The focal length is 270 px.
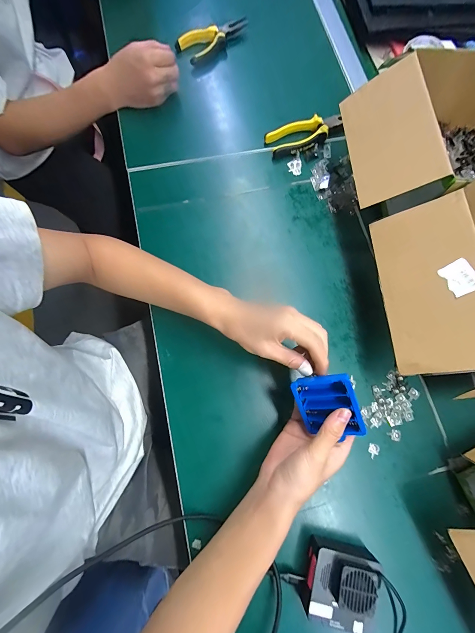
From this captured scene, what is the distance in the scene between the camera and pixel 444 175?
326 mm

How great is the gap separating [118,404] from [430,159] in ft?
1.901

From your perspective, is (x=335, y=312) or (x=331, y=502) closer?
(x=331, y=502)

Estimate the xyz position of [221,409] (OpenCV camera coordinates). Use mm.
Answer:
(-21, 128, 365)

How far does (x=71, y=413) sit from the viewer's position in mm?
284

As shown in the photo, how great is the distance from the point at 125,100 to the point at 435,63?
489 millimetres

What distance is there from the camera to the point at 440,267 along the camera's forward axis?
0.316 metres

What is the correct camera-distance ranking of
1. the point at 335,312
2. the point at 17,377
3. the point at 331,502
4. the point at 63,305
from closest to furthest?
the point at 17,377, the point at 331,502, the point at 335,312, the point at 63,305

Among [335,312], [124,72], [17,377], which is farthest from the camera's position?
[124,72]

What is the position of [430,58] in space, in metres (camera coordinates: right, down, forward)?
(0.273, -0.364, 0.386)

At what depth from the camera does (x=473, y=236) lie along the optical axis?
302mm

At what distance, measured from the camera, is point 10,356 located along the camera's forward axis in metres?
0.245

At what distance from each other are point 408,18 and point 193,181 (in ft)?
1.835

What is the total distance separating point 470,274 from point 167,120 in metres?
0.569

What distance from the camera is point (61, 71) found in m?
0.668

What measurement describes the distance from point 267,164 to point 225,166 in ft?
0.244

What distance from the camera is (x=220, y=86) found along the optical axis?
0.535 m

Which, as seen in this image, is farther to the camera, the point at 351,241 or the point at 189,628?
the point at 351,241

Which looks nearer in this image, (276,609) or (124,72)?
(276,609)

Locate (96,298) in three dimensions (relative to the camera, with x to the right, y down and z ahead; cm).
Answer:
(-50.0, -6.1, 97.1)

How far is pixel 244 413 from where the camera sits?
0.366m

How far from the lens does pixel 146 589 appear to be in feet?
1.440

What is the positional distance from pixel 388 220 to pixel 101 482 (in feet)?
1.859
